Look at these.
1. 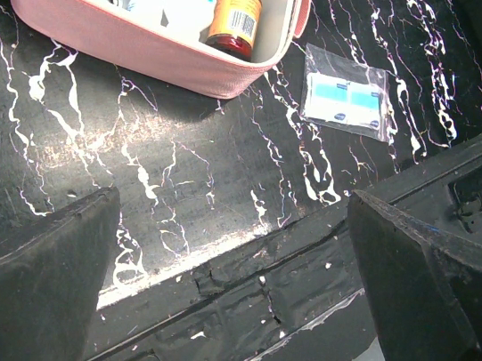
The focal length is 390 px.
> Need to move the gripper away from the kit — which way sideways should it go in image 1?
right
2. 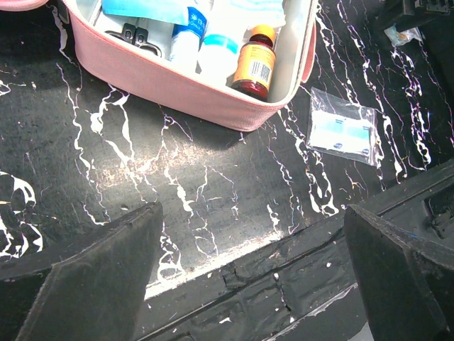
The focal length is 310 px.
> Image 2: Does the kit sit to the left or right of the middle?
left
